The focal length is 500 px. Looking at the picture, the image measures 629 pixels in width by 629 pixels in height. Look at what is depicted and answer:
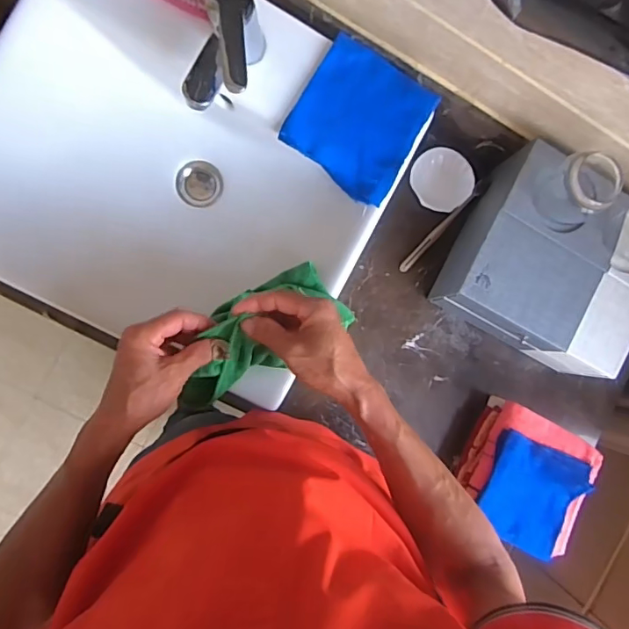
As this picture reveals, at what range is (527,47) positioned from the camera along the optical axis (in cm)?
54.3

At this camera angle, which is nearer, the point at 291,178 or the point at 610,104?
the point at 610,104

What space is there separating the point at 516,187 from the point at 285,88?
0.314 meters

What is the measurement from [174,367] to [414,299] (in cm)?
40.4

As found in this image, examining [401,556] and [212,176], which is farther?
[212,176]

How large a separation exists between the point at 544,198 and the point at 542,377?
0.950 ft

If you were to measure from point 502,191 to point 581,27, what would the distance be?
269 mm

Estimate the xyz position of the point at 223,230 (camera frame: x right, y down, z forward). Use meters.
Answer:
(-0.126, -0.118, 0.741)

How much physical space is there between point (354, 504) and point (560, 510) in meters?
0.425

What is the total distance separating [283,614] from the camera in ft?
0.876

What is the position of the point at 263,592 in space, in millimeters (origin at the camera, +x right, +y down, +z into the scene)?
(-28, 161, 282)

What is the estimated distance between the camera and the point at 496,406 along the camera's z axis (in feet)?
2.349

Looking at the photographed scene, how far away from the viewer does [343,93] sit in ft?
1.992

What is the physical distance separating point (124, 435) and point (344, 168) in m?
0.389

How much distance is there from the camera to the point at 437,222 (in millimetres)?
738

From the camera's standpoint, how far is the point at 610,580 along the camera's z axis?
86.5cm

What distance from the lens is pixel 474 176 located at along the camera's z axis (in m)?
0.744

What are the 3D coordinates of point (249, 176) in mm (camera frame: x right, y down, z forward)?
(-84, -187, 707)

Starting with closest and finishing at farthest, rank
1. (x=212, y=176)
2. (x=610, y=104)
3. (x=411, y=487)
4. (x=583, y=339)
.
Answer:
1. (x=411, y=487)
2. (x=610, y=104)
3. (x=583, y=339)
4. (x=212, y=176)

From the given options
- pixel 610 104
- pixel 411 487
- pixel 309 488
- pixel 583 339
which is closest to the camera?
pixel 309 488

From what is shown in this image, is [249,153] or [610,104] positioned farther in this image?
[249,153]

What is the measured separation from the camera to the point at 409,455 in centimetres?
44.8

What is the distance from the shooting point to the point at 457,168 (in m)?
0.750
